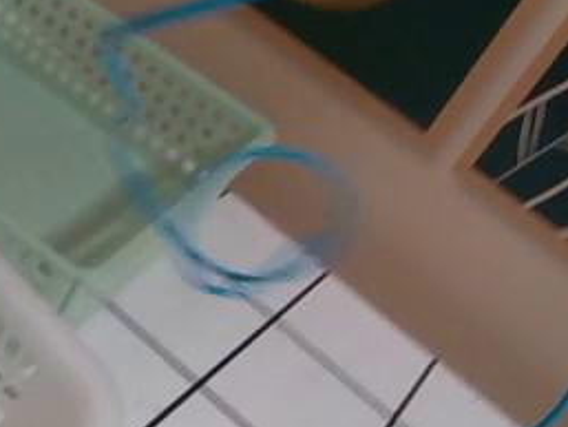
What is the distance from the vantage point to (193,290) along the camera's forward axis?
568 mm

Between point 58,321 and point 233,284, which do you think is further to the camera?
point 233,284

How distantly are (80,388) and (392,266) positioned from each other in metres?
0.42

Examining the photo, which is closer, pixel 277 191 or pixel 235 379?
pixel 235 379

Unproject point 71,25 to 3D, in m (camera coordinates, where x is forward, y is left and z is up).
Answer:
(0.631, 0.156, 0.138)

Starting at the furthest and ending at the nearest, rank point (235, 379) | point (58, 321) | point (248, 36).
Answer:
point (248, 36)
point (235, 379)
point (58, 321)

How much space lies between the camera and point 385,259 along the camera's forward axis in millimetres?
710

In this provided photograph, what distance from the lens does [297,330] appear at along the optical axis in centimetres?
59.3

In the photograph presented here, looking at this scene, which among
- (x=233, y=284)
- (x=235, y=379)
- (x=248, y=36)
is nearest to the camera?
(x=235, y=379)

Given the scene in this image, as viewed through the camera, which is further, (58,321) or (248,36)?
(248,36)

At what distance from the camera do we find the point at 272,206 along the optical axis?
0.74m

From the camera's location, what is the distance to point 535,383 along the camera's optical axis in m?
0.68

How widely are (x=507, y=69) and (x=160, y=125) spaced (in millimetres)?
247

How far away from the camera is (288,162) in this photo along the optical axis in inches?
28.53

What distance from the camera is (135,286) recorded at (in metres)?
0.54

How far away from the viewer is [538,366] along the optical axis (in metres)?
0.68

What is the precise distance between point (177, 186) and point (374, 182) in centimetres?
15.9

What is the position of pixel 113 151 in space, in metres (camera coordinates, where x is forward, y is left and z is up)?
(0.636, 0.126, 0.046)

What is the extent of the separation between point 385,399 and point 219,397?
13.1cm

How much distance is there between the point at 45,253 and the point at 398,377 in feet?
0.99

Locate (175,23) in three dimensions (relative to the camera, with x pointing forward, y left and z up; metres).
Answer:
(0.736, 0.092, 0.160)

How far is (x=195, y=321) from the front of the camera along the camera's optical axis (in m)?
0.55

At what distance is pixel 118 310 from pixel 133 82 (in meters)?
0.19
